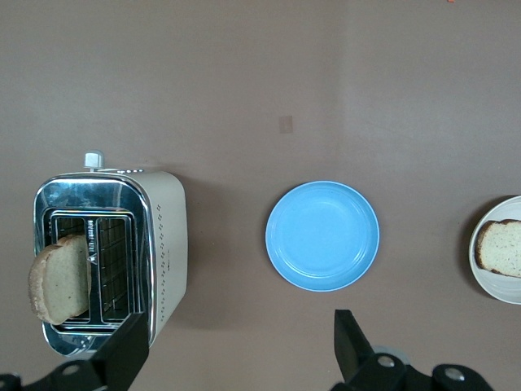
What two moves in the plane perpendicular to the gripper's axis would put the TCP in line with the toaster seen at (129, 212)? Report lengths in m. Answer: Left: 0.156 metres and up: 0.026 metres.
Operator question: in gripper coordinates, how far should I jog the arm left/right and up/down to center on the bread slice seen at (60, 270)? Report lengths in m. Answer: Left: 0.236 metres and down: 0.043 metres.
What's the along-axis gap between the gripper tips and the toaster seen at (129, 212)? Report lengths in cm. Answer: 22.7 centimetres.
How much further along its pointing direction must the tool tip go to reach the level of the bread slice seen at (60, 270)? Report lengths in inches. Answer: 8.3 inches.
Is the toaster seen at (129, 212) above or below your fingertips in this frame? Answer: Above.
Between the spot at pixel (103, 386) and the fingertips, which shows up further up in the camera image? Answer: The fingertips.
